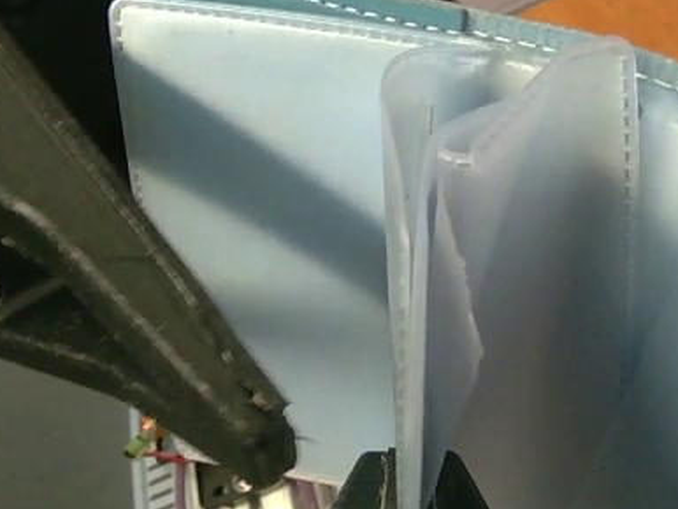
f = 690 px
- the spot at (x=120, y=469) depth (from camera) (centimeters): 52
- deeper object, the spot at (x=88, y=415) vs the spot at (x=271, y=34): spot at (x=88, y=415)
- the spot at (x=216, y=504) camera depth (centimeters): 47
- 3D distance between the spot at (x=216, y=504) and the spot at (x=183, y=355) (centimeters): 43
